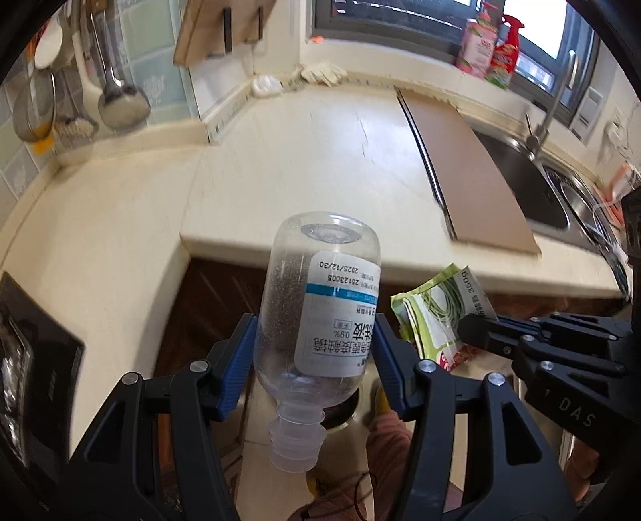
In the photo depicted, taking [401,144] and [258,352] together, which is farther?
[401,144]

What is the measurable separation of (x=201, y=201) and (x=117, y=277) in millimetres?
144

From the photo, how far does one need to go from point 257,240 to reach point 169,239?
11.1cm

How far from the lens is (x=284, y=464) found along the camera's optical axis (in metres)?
0.095

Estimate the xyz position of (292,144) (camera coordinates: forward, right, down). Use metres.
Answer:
(0.357, -0.039, -0.177)

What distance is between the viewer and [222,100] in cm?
39.5

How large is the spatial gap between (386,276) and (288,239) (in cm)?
19.8

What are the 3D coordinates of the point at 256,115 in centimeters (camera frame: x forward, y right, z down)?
(40.9, -11.6, -27.2)

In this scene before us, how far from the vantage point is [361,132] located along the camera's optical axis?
387mm

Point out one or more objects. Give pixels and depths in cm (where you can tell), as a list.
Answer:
- cream countertop (300, 168): 32.5 cm
- clear plastic bottle (320, 303)
- steel sink (540, 188)
- black stove (27, 352)
- white wad (265, 85): 46.7 cm
- crumpled cloth (323, 74): 52.8 cm

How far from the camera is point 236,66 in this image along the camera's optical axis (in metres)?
0.410

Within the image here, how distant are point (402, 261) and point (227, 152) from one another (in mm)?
300

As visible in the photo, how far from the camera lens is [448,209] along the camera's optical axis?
0.945 ft

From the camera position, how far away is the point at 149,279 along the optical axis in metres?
0.227

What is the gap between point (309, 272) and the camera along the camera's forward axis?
0.095 m

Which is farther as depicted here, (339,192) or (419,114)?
(419,114)

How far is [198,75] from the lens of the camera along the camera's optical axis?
301mm

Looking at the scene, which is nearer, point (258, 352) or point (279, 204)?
point (258, 352)
